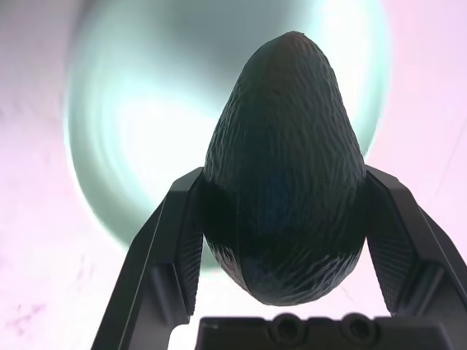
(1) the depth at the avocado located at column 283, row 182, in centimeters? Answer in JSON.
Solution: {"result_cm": 8.7}
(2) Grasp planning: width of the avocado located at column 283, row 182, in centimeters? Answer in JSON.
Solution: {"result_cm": 5.1}
